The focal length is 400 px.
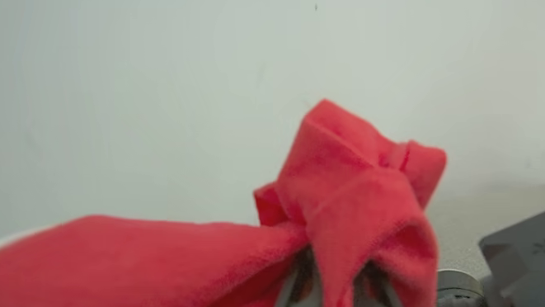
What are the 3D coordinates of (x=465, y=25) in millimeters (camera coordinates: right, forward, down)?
(410, 850, -272)

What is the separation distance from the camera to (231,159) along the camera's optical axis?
72.0 centimetres

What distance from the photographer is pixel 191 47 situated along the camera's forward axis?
24.71 inches

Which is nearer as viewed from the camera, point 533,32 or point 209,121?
point 209,121

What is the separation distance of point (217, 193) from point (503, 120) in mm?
804

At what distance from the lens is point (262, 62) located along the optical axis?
26.92 inches

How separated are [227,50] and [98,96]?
0.644ft

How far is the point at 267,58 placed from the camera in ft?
2.25

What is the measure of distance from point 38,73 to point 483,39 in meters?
0.85

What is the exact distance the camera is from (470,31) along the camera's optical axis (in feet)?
2.82

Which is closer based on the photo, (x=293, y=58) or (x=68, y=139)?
(x=68, y=139)

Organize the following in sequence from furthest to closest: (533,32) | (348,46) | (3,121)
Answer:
(533,32) → (348,46) → (3,121)

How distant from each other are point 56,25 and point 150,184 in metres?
0.25

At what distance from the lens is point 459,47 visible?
0.86 m

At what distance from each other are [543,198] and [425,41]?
390 mm

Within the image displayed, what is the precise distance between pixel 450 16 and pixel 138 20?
1.960 ft

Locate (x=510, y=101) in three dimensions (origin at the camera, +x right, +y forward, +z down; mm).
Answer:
(635, 1024, -143)

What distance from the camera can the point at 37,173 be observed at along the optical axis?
1.940ft

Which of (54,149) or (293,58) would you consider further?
(293,58)

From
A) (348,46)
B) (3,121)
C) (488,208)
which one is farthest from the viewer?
(348,46)

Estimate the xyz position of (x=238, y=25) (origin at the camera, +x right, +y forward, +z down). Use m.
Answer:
(-0.048, 0.647, -0.188)

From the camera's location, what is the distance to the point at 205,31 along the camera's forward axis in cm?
62.8

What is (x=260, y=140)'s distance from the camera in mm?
733
